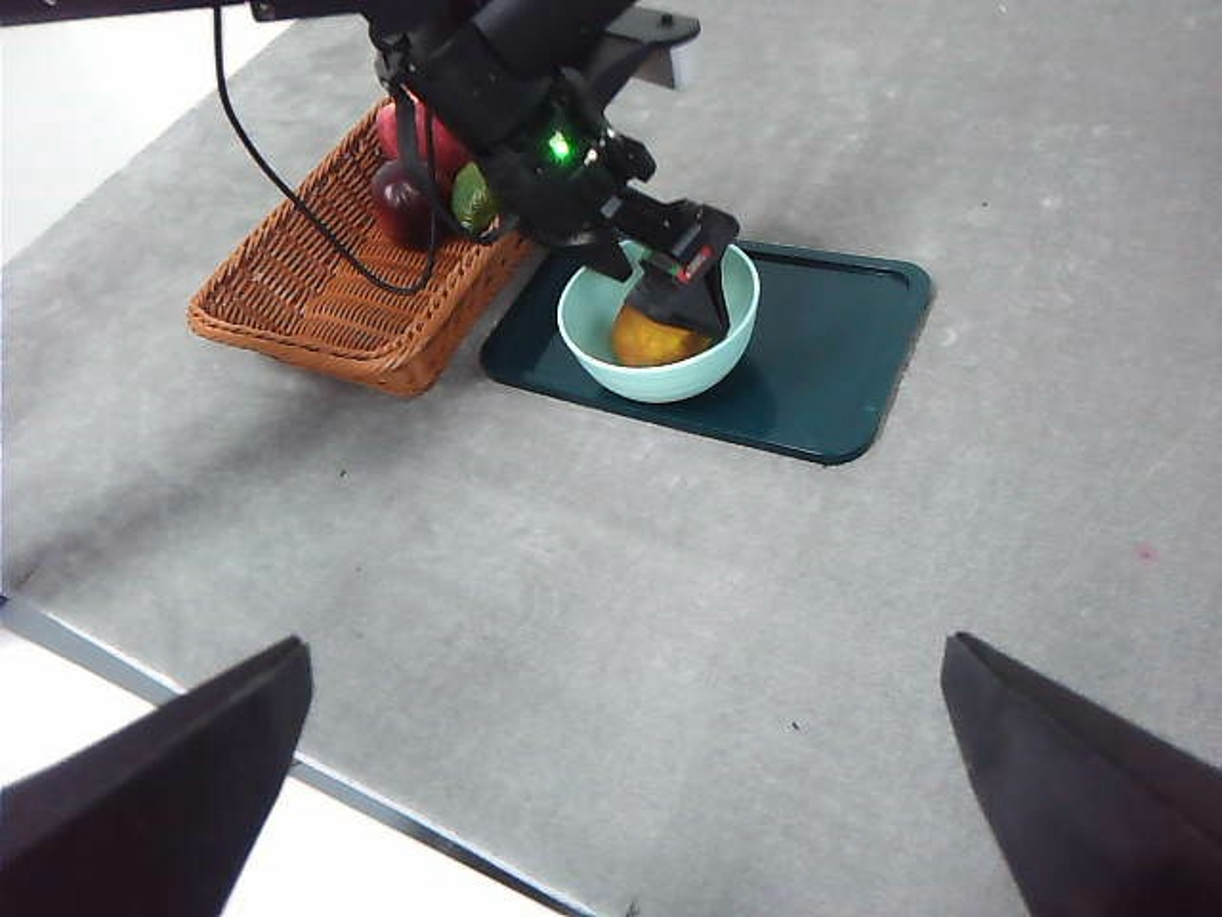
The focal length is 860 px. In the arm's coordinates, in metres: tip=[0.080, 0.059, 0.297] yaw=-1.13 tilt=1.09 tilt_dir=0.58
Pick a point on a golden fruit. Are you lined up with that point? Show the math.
Golden fruit: at (650, 342)
Spot straight below the gripper: below the image
Error right in the image ≈ -0.044 m
Error up in the image ≈ 0.325 m
Image right, in the arm's axes = (cos(yaw), sin(yaw)) = (cos(-1.13), sin(-1.13)) = (0.427, -0.904)
Image up, in the arm's axes = (-sin(yaw), cos(yaw)) = (0.904, 0.427)
Move = error right × image right + error up × image up = -0.044 × (0.427, -0.904) + 0.325 × (0.904, 0.427) = (0.275, 0.179) m
Target = tip + move = (0.080, 0.059) + (0.275, 0.179) = (0.355, 0.238) m
Distance to move = √(0.275² + 0.179²) = 0.328 m
Lined up (within 0.02 m)? 0.328 ≥ 0.02, so no
